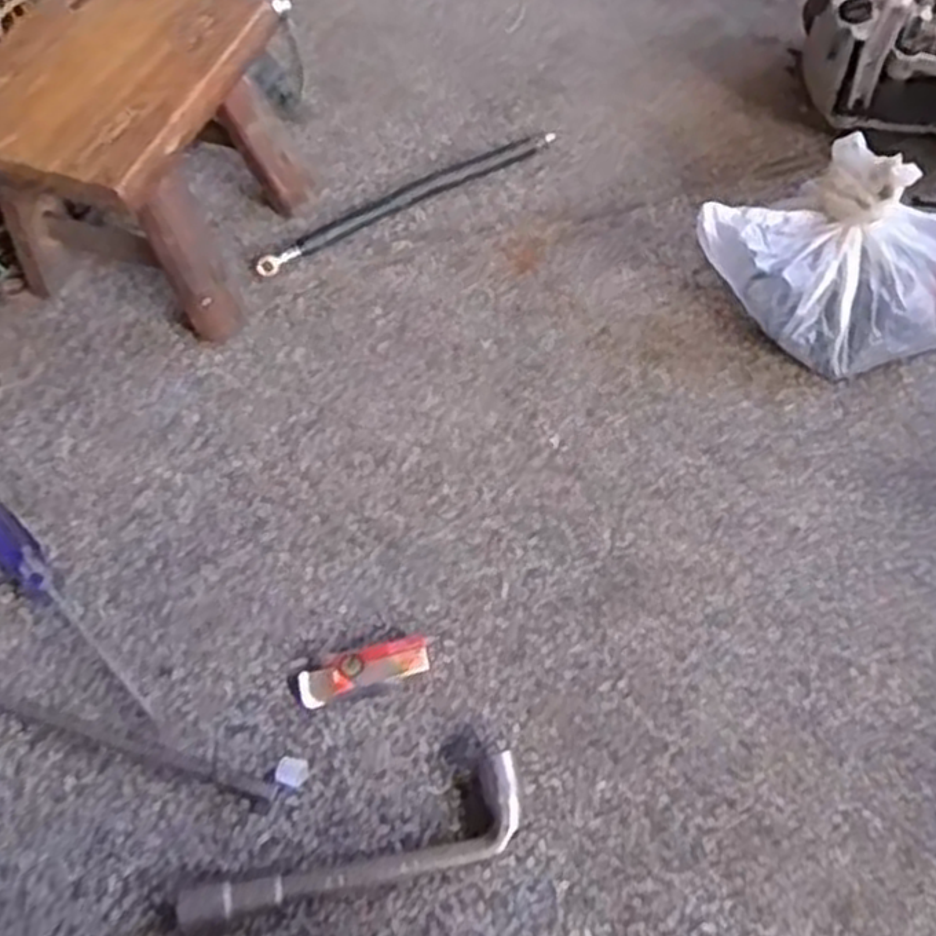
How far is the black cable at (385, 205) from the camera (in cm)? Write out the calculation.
Edges: (253, 269), (550, 133)
True size across the view ≈ 30.3 cm
Size in pixels = √((550 - 253)² + (269 - 133)²) = 327 px
Focal length ≈ 1010 px
Depth = focal length × true size / size in pixels = 1010 × 30.3 / 327 = 93.6 cm
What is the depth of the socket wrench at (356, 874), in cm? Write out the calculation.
Edges: (177, 930), (519, 779)
True size across the view ≈ 23.0 cm
Size in pixels = √((519 - 177)² + (930 - 779)²) = 374 px
Depth = focal length × true size / size in pixels = 1010 × 23.0 / 374 = 62.1 cm
